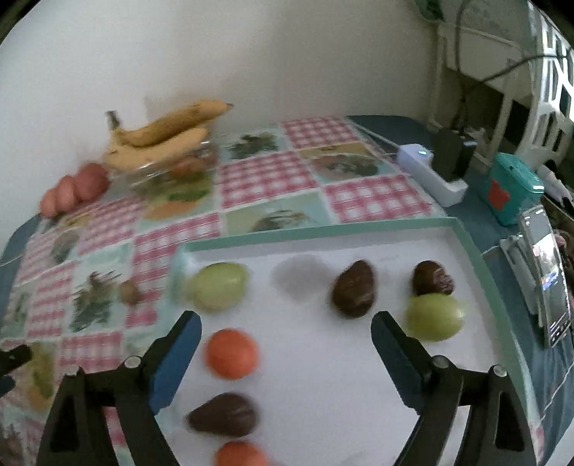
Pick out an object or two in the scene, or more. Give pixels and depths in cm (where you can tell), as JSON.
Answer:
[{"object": "white tray", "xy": [324, 230], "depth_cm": 21.7}, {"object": "white power strip", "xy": [428, 171], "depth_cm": 27.7}, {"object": "teal box", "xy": [512, 188]}, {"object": "kiwi", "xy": [130, 291], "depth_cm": 19.6}, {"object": "propped phone", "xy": [550, 278]}]

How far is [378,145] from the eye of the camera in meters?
0.373

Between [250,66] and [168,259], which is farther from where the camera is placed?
[250,66]

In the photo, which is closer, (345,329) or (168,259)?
(345,329)

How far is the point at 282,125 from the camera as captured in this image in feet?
1.432

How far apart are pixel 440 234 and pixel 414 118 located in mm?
429

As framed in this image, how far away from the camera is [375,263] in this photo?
0.704ft

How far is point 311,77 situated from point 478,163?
0.380 metres

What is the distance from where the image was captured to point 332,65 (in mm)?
385

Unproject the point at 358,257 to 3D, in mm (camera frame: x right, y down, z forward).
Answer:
(70, 23, 222)

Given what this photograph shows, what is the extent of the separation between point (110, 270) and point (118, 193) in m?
0.198

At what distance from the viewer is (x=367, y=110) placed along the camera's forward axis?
467 mm

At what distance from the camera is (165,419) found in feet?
0.386

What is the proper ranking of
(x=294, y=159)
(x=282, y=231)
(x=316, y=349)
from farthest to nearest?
1. (x=294, y=159)
2. (x=282, y=231)
3. (x=316, y=349)

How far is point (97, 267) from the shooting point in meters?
0.240

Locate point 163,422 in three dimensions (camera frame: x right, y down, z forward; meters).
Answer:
(-0.093, 0.139, 0.114)

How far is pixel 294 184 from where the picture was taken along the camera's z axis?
0.292m

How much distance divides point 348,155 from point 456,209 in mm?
183
